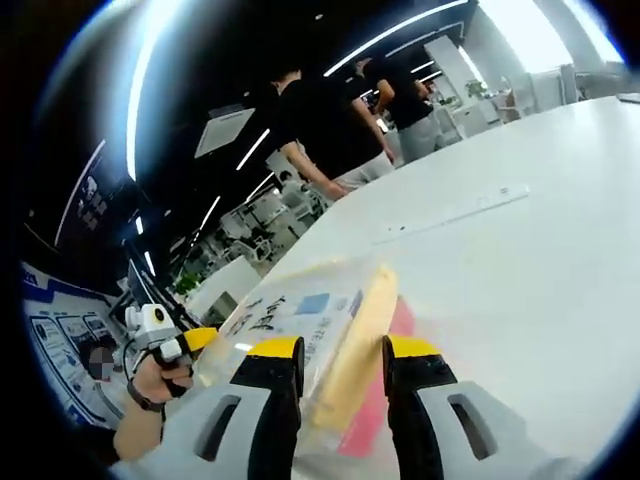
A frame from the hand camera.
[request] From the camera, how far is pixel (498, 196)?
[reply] 0.275 m.
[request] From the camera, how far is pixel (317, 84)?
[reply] 0.954 m.
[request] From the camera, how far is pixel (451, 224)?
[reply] 0.306 m.
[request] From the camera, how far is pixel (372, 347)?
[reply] 0.115 m.
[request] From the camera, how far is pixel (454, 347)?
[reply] 0.148 m.
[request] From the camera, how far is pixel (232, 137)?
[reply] 2.842 m.
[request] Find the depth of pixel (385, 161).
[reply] 1.177 m.
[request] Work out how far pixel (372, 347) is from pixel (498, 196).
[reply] 0.325 m.
